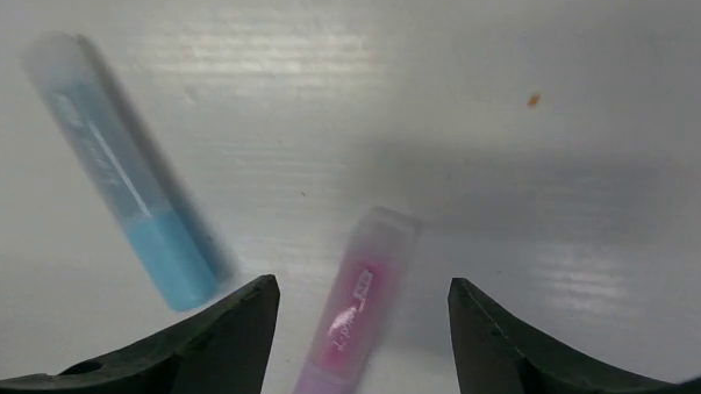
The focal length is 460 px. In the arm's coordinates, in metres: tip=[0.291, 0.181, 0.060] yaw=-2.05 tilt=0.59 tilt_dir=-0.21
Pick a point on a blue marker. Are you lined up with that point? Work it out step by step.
Blue marker: at (62, 73)
Where the gripper would land: (382, 248)
Error right in the image ≈ -0.127 m
Error up in the image ≈ 0.068 m
Image right, in the arm's axes = (cos(yaw), sin(yaw)) = (cos(-2.05), sin(-2.05)) = (-0.461, -0.887)
Image up, in the arm's axes = (-sin(yaw), cos(yaw)) = (0.887, -0.461)
Move = error right × image right + error up × image up = -0.127 × (-0.461, -0.887) + 0.068 × (0.887, -0.461) = (0.119, 0.081) m
Target = tip + move = (0.291, 0.181) + (0.119, 0.081) = (0.410, 0.262) m
Distance to move = √(0.119² + 0.081²) = 0.144 m
Lined up (within 0.02 m)? 0.144 ≥ 0.02, so no
